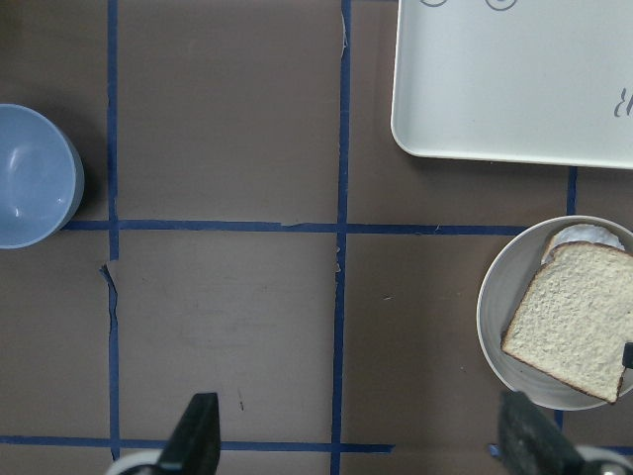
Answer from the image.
the plate at (x=515, y=266) depth along approach from the gripper tips ... 324 millimeters.
required lateral move for the bread at (x=570, y=329) ... Right.
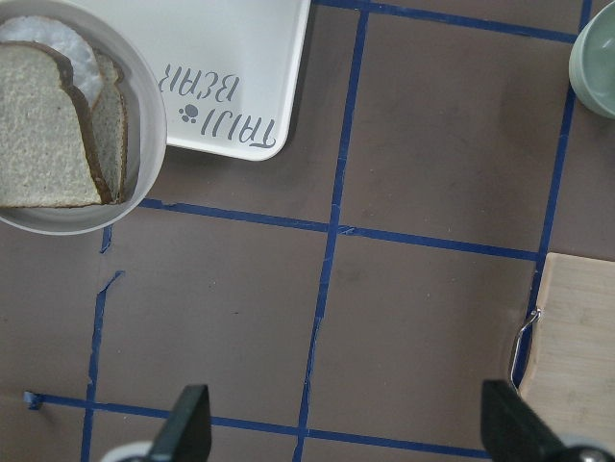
the bread at (x=50, y=167) depth along approach from the gripper tips ... 191 millimeters.
required lateral move for the bread at (x=50, y=167) ... Left.
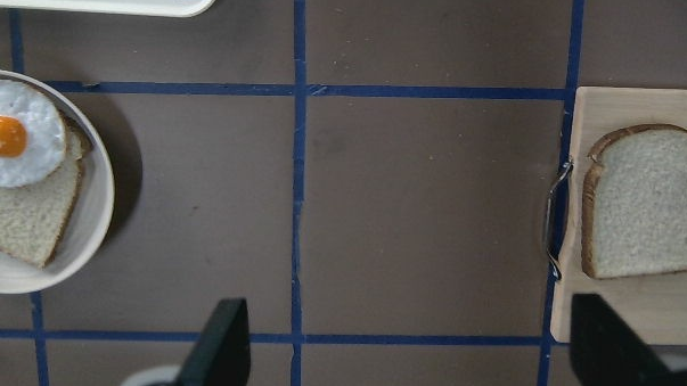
the bread at (x=646, y=179) depth along approach from the gripper tips ... 288 millimeters.
required lateral move for the bread at (x=646, y=179) ... Right.
